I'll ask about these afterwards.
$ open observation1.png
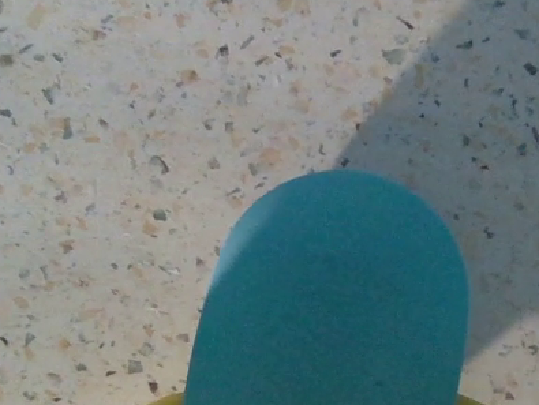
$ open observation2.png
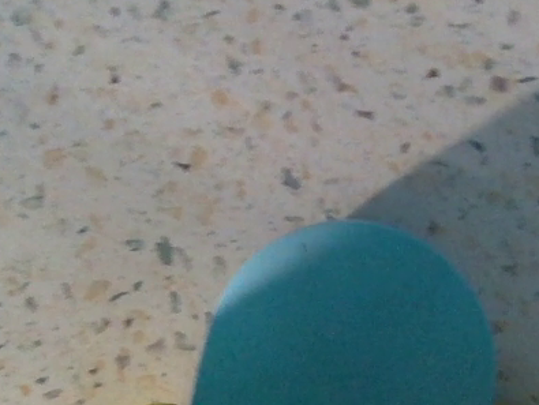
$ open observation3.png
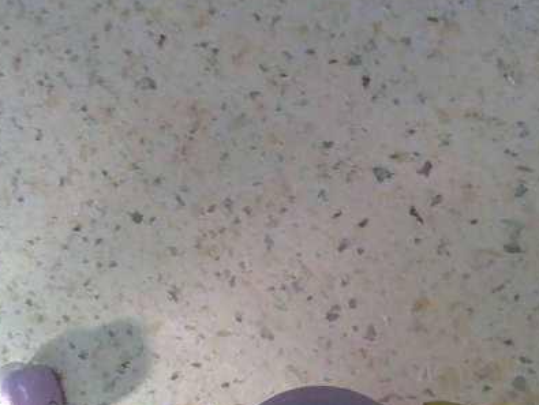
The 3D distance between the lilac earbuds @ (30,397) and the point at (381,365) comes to 4 inches.
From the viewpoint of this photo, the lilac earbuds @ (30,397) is 6 inches away.
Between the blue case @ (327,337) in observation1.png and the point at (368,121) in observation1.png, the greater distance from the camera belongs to the point at (368,121) in observation1.png.
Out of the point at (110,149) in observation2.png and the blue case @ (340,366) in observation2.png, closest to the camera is the blue case @ (340,366) in observation2.png.
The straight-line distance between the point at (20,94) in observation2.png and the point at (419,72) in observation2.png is 3 inches.
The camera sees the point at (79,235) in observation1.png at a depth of 5 inches.
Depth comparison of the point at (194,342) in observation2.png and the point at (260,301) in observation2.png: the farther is the point at (194,342) in observation2.png.
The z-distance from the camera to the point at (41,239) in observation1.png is 5 inches.
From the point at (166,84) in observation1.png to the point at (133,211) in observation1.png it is 1 inch.
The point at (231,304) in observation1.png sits 3 inches from the camera.
